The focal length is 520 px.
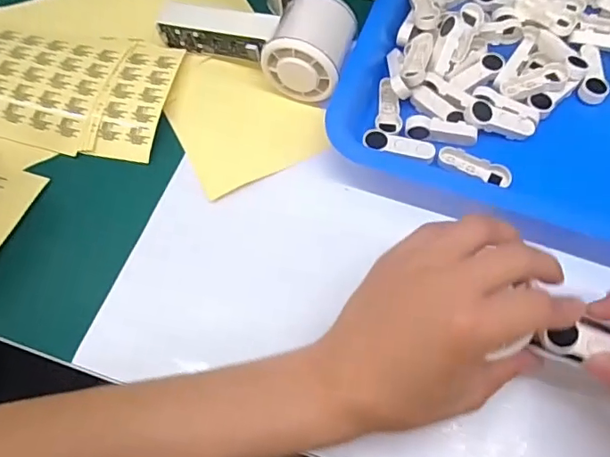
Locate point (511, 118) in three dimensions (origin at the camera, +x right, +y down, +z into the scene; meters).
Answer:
(0.144, -0.077, 0.354)

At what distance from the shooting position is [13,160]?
381 mm

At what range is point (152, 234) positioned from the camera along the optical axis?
354 mm

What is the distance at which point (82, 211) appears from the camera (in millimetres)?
361

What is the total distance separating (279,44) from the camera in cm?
35.1

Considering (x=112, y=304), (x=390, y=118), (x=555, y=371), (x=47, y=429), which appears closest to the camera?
(x=47, y=429)

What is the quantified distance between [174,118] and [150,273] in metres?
0.118

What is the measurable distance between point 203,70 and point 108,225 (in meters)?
0.143

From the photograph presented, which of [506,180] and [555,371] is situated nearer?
[555,371]

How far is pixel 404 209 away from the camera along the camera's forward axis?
360mm

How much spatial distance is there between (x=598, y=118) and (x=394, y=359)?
0.269m

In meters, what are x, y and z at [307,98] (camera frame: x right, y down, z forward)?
(0.002, -0.097, 0.382)

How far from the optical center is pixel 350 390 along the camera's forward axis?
0.770 ft

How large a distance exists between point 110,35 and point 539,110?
1.114 feet

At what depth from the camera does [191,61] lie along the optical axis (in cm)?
40.4

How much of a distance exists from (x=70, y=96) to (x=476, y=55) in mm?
305

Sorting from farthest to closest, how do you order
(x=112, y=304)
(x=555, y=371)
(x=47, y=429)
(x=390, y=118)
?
(x=390, y=118), (x=112, y=304), (x=555, y=371), (x=47, y=429)

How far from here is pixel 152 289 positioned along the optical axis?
0.347m

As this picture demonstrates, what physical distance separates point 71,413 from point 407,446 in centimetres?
17.4

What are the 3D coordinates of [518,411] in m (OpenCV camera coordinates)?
(0.121, 0.103, 0.294)

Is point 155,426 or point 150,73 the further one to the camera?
point 150,73

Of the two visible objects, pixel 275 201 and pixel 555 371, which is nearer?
pixel 555 371

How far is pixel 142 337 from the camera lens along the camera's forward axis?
344 mm
